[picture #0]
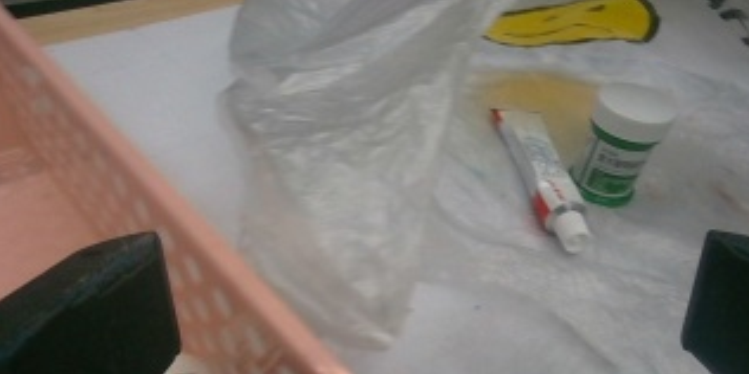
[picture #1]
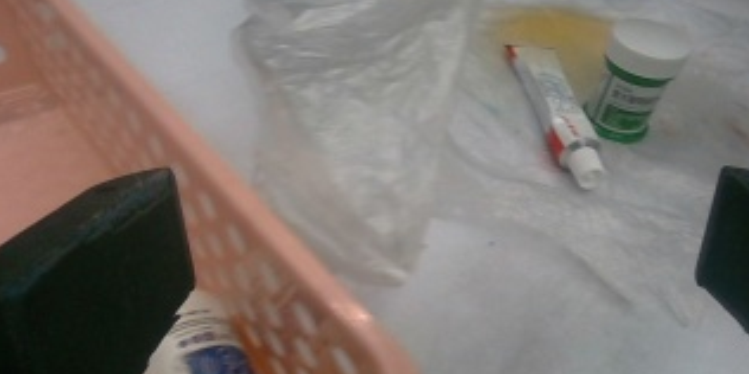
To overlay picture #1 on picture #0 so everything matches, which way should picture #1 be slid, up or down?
down

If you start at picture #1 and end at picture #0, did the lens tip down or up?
up

